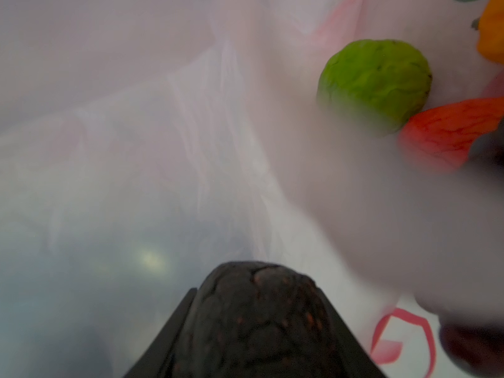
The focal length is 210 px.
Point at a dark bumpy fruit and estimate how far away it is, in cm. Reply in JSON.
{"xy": [257, 329], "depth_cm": 6.0}
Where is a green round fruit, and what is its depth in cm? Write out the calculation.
Location: (377, 76)
Edge pixels: (333, 56), (424, 104)
Span in the image = sqrt((424 - 333)**2 + (104 - 56)**2) = 103 px
True span ~ 6.5 cm
Depth = focal length * true span / span in the image = 210 * 6.5 / 103 = 13.3 cm
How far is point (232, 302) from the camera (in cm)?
6.7
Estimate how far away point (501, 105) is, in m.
0.11
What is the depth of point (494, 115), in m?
0.11
